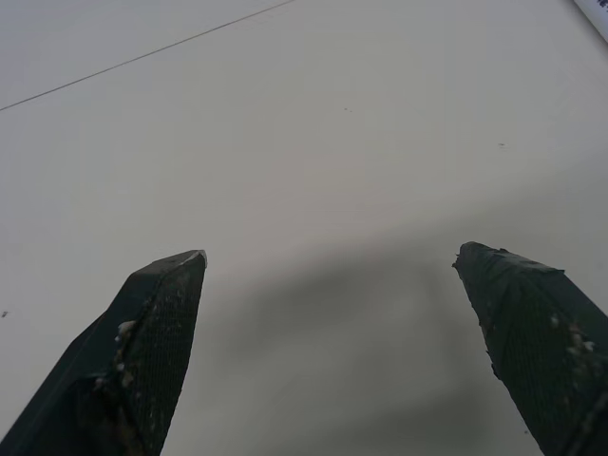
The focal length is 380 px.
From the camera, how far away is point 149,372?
6.6cm

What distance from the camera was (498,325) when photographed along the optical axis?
8.3cm

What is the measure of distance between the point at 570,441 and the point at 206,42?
23.0cm

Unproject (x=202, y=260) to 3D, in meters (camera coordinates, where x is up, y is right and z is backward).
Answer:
(-0.008, -0.027, -0.100)

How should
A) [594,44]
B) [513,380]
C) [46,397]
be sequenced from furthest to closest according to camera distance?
[594,44] > [513,380] > [46,397]

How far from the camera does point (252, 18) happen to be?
21.2 cm

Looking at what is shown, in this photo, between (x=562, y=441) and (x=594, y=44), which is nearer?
(x=562, y=441)

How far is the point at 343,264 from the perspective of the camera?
0.138 m

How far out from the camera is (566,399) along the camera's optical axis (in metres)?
0.062

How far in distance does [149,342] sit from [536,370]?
0.072 meters

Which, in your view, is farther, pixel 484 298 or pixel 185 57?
pixel 185 57

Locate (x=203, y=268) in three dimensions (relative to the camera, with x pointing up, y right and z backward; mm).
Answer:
(-10, -27, -102)

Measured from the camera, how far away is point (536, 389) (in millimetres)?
70

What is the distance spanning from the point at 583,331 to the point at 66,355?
8.4cm

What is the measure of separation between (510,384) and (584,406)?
0.020 meters

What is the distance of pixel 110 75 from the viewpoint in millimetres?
218

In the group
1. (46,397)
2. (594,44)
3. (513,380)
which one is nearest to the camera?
(46,397)

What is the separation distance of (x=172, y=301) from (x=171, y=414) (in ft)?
0.075

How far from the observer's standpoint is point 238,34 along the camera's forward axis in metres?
0.210

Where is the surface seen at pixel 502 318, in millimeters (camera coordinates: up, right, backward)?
(-19, 43, -81)

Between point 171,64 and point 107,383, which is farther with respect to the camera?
point 171,64

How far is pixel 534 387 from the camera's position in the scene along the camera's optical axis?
7.1 cm
